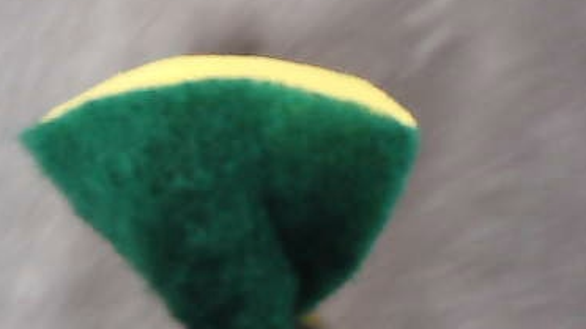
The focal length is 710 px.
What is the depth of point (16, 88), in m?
0.17
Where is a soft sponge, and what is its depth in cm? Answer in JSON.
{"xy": [241, 177], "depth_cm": 9.9}
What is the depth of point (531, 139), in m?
0.16
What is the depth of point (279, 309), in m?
0.10
